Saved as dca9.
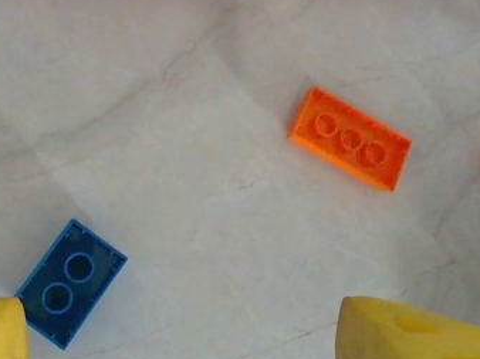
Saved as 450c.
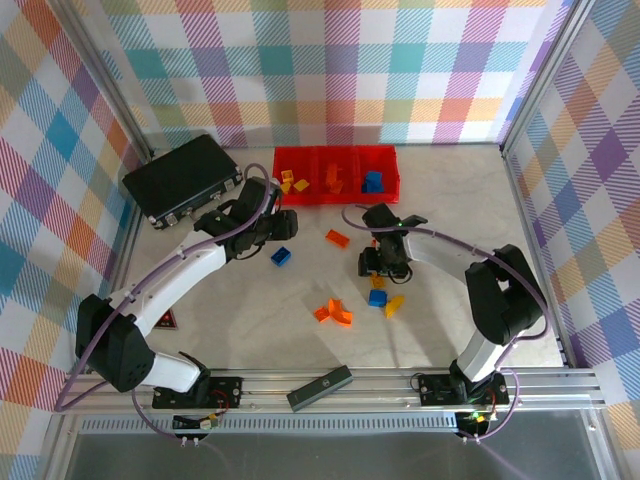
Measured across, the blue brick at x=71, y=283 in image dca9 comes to 0.032 meters.
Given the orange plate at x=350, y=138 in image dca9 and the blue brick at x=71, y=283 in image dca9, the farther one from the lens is the orange plate.
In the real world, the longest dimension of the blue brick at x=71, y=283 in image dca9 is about 0.048 meters.
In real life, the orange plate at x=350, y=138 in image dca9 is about 0.067 meters long.
